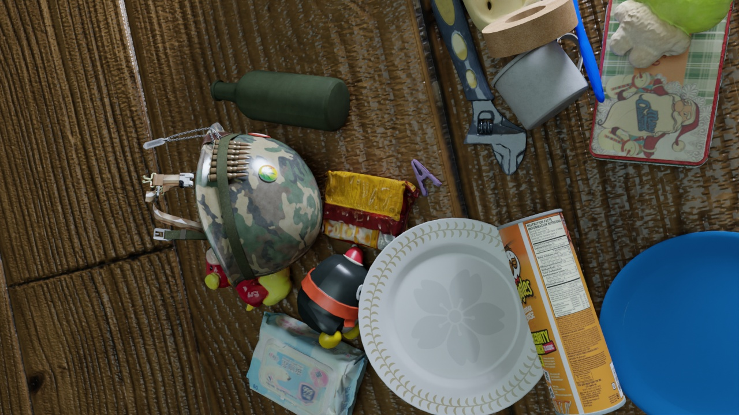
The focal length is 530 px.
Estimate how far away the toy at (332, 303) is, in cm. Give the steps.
Opposite edges: (337, 254), (325, 348)
Actual size ~ 12.7 cm
Apparent size = sqrt((337 - 325)**2 + (348 - 254)**2) = 95 px
Distance from the camera = focal length * actual size / apparent size = 530 * 12.7 / 95 = 70.9 cm
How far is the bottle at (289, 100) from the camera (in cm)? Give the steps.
Opposite edges: (210, 90), (349, 106)
Actual size ~ 19.5 cm
Apparent size = sqrt((349 - 210)**2 + (106 - 90)**2) = 140 px
Distance from the camera = focal length * actual size / apparent size = 530 * 19.5 / 140 = 73.8 cm
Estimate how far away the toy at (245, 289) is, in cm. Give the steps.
Opposite edges: (205, 270), (290, 291)
Actual size ~ 13.1 cm
Apparent size = sqrt((290 - 205)**2 + (291 - 270)**2) = 88 px
Distance from the camera = focal length * actual size / apparent size = 530 * 13.1 / 88 = 78.9 cm
